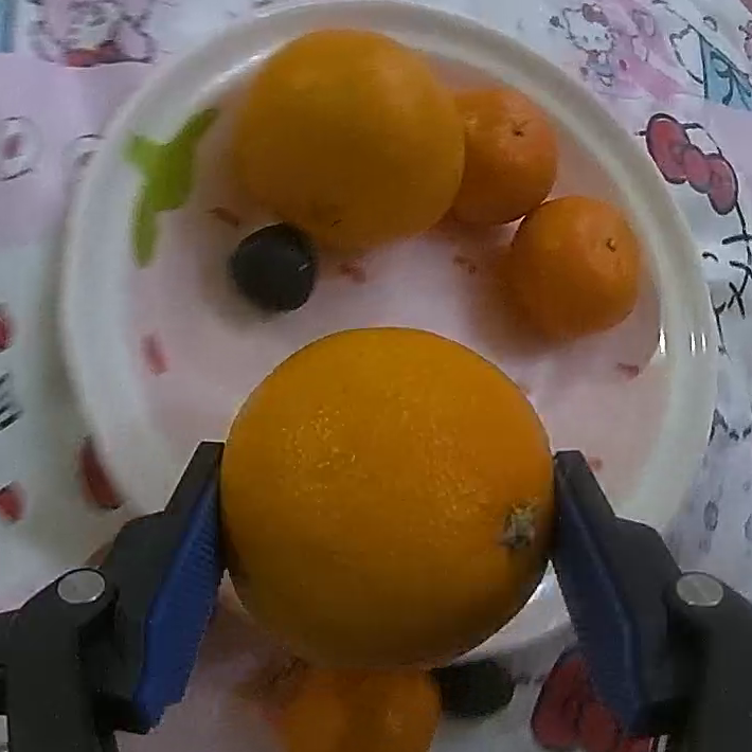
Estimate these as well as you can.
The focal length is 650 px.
(1) Sweeping sideways from the photo's centre, which direction gets you to the edge without ever passing the white plate seen at [686, 273], right or left?
Solution: left
(2) Were the photo printed and hung upside down on a wall, which of the tangerine seen at [362, 729] or the dark round fruit seen at [274, 267] would be seen nearer the floor?
Solution: the dark round fruit
(3) With y measured upward from the image's bottom edge, which of the dark round fruit seen at [274, 267] or the tangerine seen at [362, 729] comes first when sorting by y descending?
Solution: the dark round fruit
